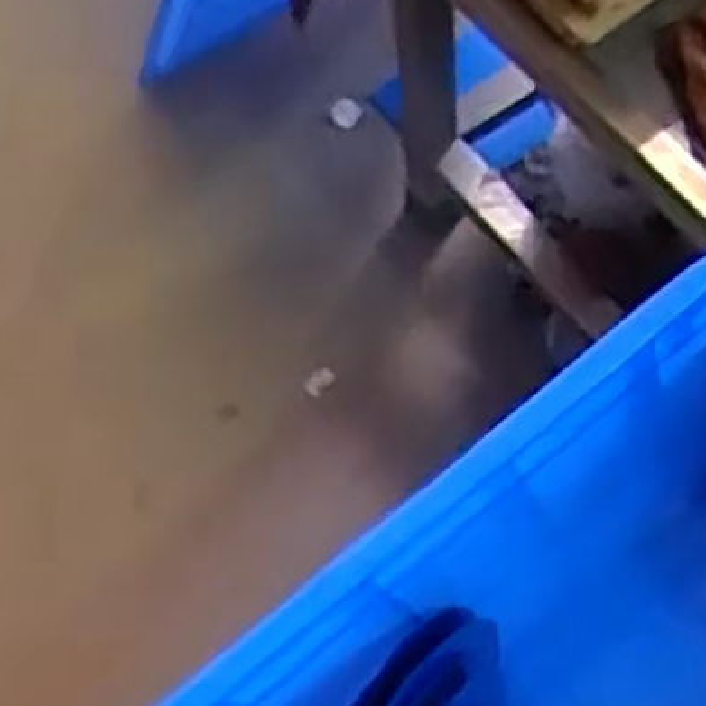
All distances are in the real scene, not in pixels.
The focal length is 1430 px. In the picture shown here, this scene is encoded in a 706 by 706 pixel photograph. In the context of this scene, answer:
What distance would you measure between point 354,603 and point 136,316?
634 millimetres

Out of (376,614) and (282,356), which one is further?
(282,356)

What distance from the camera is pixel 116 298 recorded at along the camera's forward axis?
4.557 ft

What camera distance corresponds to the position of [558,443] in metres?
0.845

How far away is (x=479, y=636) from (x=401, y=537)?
0.513 feet

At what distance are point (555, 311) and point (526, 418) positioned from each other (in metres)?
0.512

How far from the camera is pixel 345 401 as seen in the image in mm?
1372

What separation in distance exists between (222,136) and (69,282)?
0.209 m

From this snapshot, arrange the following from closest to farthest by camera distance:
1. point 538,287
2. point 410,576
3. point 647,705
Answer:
point 410,576 → point 647,705 → point 538,287

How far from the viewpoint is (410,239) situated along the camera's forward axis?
1.408m

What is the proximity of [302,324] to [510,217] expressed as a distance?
0.774ft

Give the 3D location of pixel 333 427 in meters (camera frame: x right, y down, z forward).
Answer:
(-0.019, 0.071, 1.376)

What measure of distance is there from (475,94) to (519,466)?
1.961ft

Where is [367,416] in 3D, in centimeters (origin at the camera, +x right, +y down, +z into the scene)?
(1.4, 6.1, 137.8)

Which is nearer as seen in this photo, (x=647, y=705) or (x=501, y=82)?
(x=647, y=705)

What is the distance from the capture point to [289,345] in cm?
138.5

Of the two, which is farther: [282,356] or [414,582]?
[282,356]

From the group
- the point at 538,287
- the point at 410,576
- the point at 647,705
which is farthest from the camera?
the point at 538,287

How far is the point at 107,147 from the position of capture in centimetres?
134.6

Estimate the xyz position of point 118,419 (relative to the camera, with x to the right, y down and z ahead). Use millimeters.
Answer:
(-235, 68, 1451)

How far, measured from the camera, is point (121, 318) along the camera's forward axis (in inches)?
55.11

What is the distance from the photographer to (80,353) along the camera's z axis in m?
1.444

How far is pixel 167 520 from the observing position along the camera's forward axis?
144.7cm
